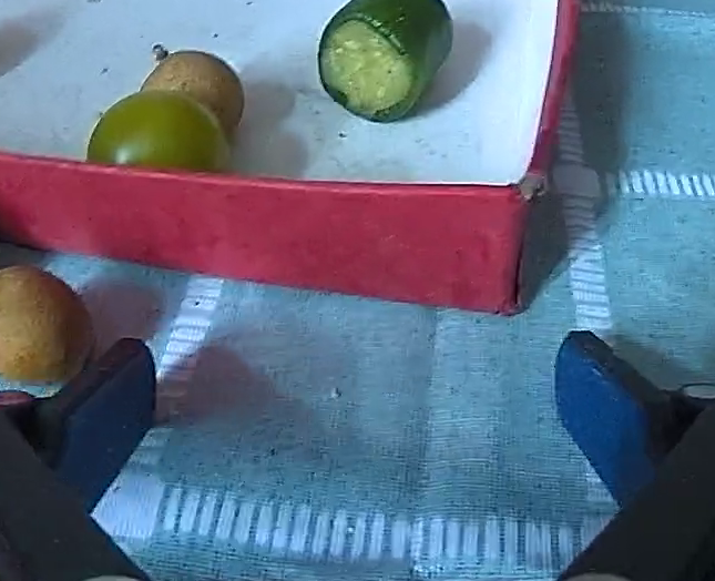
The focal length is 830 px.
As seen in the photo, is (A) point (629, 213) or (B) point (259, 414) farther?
(A) point (629, 213)

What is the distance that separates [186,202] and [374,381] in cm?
5.3

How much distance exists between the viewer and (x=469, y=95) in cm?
23.9

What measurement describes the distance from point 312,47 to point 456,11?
0.178 ft

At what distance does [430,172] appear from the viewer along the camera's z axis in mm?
214

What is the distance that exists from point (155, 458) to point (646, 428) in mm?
94

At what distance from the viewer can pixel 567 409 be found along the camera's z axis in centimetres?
14.2

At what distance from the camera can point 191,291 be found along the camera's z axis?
0.616 feet

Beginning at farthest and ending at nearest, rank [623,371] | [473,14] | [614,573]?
[473,14] → [623,371] → [614,573]

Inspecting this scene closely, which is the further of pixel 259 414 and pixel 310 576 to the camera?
pixel 259 414

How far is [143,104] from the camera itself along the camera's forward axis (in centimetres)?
18.6

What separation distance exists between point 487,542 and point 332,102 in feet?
0.473

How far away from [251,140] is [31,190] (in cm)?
7.1

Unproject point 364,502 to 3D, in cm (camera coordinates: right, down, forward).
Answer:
(0.1, 3.9, 14.8)

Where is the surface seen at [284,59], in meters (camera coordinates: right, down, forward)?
(-0.024, -0.074, 0.258)

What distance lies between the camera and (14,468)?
0.079m

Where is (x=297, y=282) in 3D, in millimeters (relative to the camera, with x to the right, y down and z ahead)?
(-13, -2, 183)

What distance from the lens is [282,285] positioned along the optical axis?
188mm

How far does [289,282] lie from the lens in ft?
0.601

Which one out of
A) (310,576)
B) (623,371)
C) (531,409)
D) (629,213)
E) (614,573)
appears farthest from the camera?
(629,213)

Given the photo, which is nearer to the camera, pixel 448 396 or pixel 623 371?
pixel 623 371

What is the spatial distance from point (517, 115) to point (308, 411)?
4.44 inches

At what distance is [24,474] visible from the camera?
0.257ft
